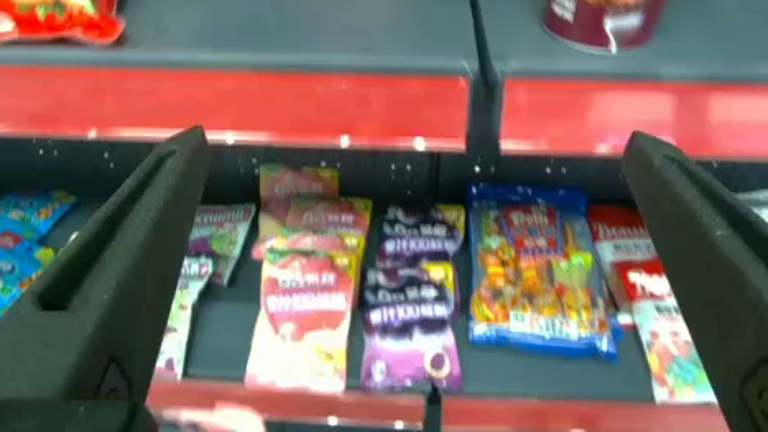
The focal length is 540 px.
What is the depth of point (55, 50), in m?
0.298
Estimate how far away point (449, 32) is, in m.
0.299
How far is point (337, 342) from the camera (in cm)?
59.6
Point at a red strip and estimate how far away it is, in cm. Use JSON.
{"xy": [571, 119], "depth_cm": 27.4}
